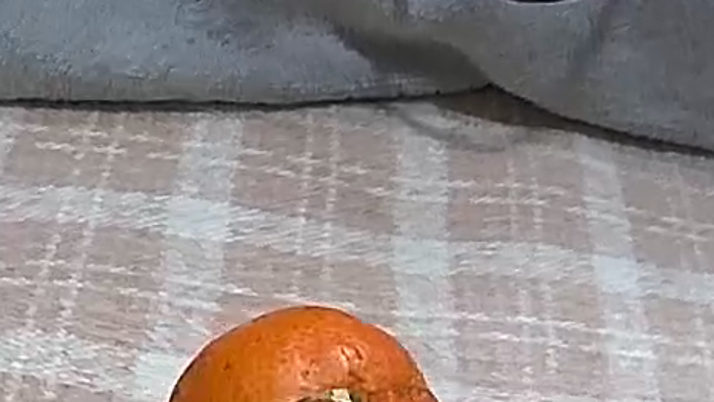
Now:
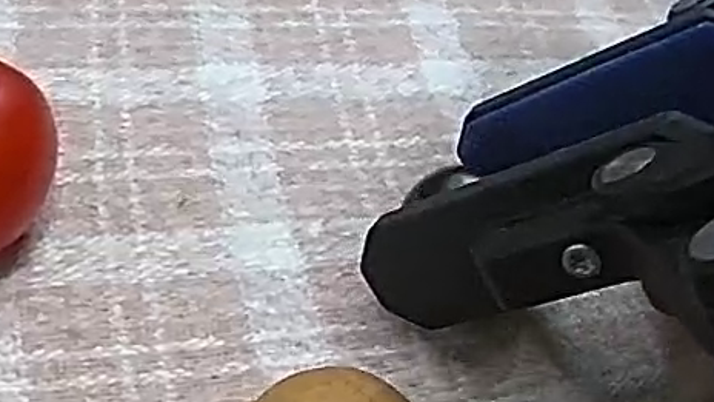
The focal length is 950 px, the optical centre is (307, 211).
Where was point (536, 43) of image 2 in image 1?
out of view
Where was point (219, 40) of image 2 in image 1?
out of view
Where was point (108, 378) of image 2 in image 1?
out of view
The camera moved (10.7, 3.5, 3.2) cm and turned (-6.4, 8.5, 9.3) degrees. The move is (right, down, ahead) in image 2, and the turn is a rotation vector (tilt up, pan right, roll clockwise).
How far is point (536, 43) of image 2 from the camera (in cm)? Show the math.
Same point in image 1: out of view, so can't triangulate
Estimated depth: about 21.6 cm
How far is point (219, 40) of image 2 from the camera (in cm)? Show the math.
Same point in image 1: out of view, so can't triangulate
Estimated depth: about 19.0 cm
